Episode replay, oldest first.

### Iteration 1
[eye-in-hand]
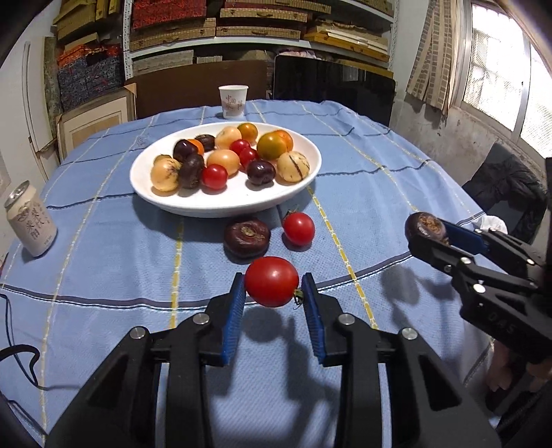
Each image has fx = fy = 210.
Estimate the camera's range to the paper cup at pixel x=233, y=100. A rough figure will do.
44 cm.
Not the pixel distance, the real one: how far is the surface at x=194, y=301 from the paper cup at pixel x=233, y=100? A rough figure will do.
46 cm.
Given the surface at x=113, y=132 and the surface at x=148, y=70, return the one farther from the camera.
The surface at x=148, y=70.
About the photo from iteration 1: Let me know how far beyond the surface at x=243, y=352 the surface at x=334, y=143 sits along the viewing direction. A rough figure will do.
27 cm.

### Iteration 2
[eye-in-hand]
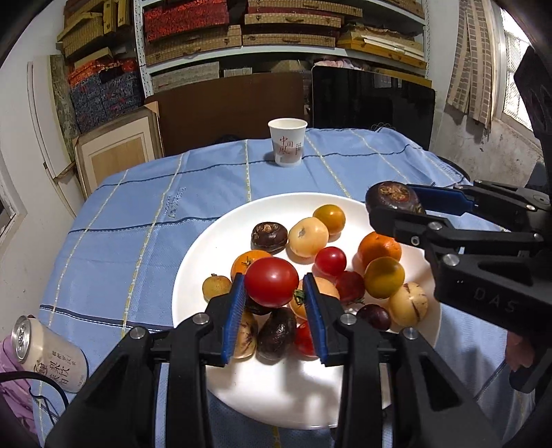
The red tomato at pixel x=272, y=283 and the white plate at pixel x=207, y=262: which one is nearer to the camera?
The red tomato.

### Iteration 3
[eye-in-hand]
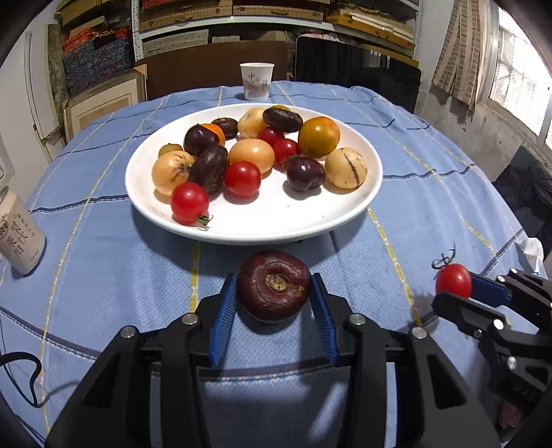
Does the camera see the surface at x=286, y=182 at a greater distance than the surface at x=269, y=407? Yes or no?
Yes.
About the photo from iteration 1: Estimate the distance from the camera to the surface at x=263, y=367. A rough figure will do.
12 cm.
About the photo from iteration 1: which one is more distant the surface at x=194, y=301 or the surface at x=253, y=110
The surface at x=253, y=110.

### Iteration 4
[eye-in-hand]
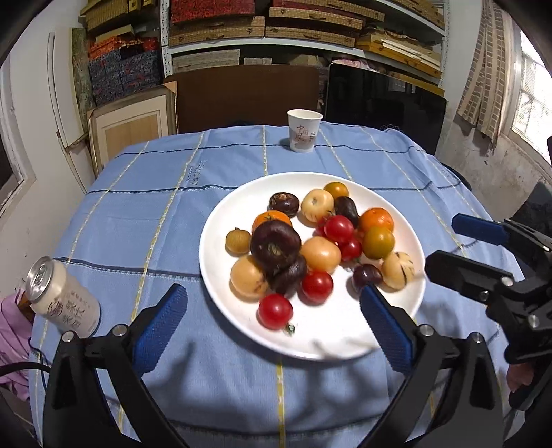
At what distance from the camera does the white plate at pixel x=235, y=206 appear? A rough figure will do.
26 cm.

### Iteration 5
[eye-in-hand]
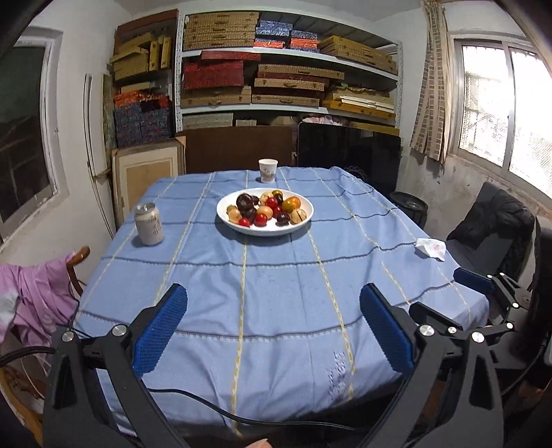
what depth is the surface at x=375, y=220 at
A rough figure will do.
59 cm.
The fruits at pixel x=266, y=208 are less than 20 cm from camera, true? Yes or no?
No.
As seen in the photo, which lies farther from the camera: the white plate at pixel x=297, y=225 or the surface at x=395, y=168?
The surface at x=395, y=168.
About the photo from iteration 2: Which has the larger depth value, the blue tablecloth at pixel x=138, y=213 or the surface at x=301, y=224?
The blue tablecloth at pixel x=138, y=213.
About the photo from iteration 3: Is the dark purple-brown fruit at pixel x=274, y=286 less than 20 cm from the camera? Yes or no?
Yes.
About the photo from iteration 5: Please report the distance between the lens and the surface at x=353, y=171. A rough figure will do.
165 cm.
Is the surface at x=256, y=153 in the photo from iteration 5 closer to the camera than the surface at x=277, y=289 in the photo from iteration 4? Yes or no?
No.
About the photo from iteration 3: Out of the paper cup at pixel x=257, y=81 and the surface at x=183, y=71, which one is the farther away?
The surface at x=183, y=71.
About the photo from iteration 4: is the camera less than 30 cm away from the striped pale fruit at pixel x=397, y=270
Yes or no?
Yes.
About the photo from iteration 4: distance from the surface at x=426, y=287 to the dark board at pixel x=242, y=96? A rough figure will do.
121 cm.
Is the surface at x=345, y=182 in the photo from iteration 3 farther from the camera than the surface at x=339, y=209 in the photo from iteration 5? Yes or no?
No.
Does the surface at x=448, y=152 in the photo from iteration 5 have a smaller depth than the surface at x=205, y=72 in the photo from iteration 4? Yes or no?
No.
